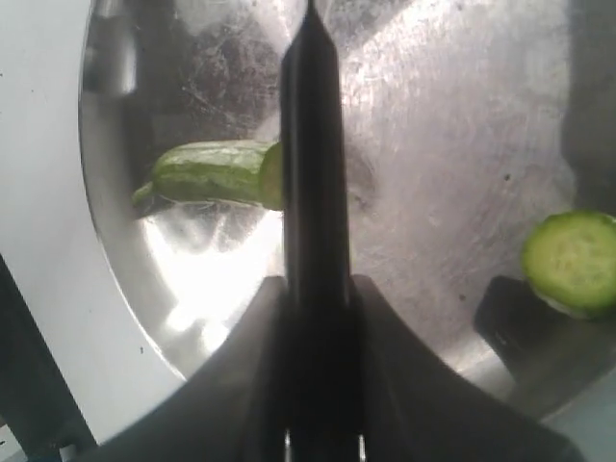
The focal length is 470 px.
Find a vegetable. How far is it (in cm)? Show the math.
Pixel: (570, 250)
Opposite edges: (568, 212), (568, 314)
Span in pixels = 314 − 212 = 102 px
Actual span ≈ 2.9 cm
Distance from the camera = focal length × actual span ÷ span in pixels = 470 × 2.9 ÷ 102 = 13.4 cm
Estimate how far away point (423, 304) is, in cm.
17.0
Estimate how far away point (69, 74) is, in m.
0.30
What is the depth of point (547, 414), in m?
0.14
